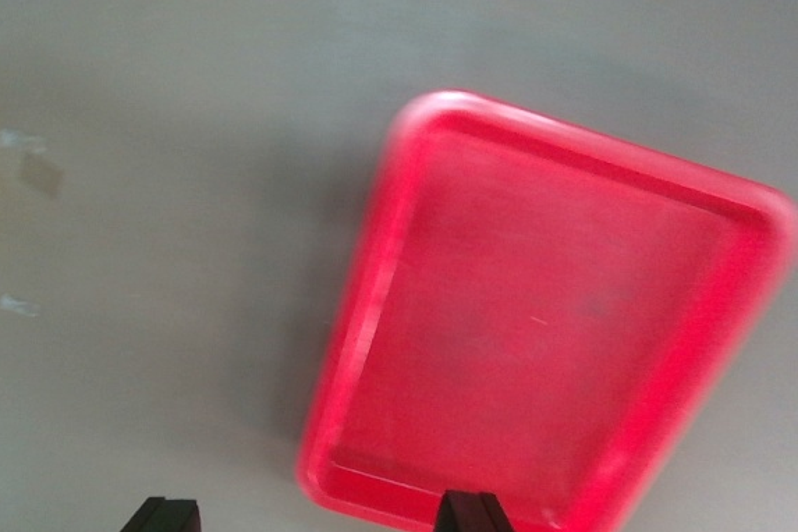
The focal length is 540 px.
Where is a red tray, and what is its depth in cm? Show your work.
Pixel: (366, 297)
Opposite edges: (347, 284), (702, 396)
Size in pixels = sqrt((702 - 347)**2 + (396 - 284)**2) = 372 px
True size ~ 26.8 cm
Distance = focal length * true size / size in pixels = 540 * 26.8 / 372 = 38.9 cm
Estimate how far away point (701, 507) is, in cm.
45.4
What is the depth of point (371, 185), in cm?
37.3
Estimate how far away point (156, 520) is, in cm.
15.0
